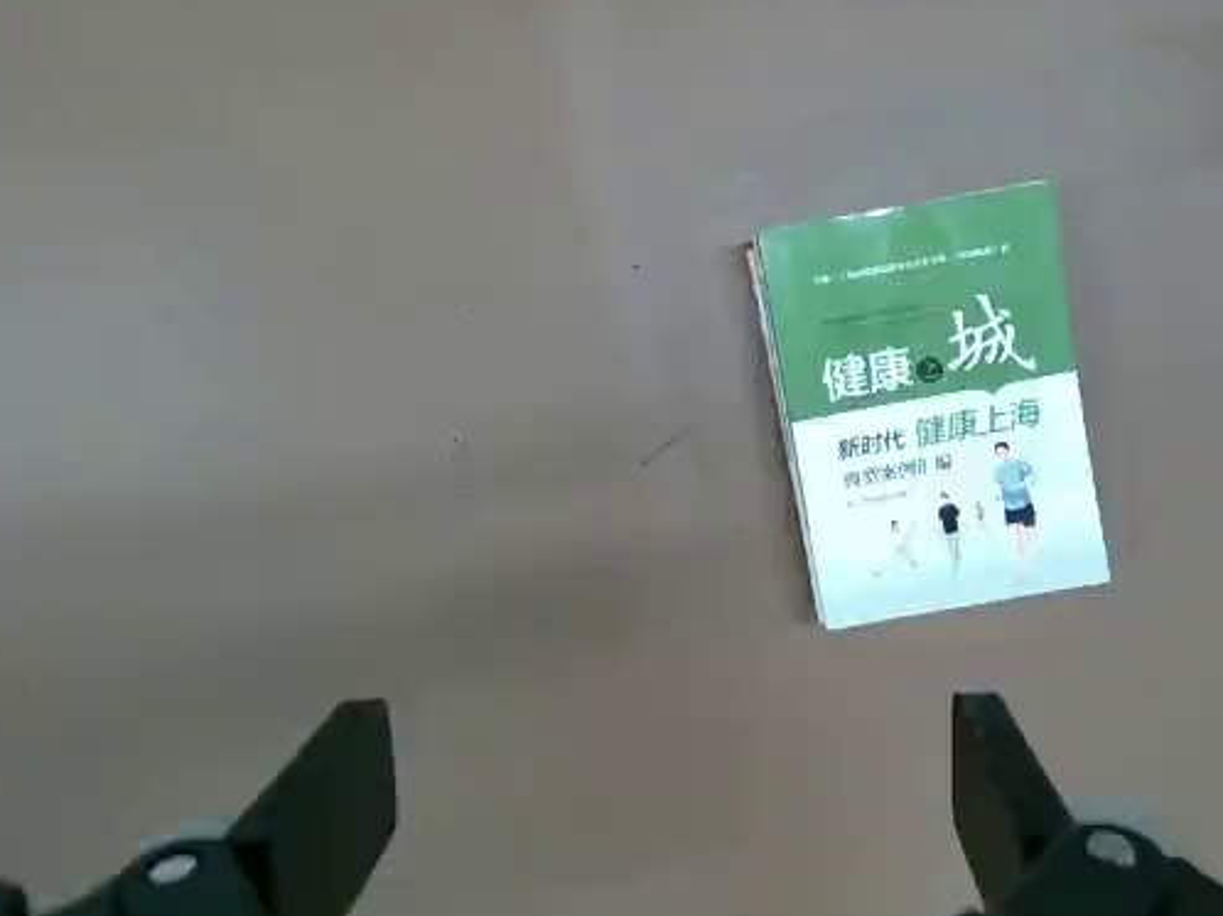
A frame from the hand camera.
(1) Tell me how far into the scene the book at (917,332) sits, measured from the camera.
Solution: 21.8 inches
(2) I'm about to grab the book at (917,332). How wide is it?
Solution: 6.9 inches
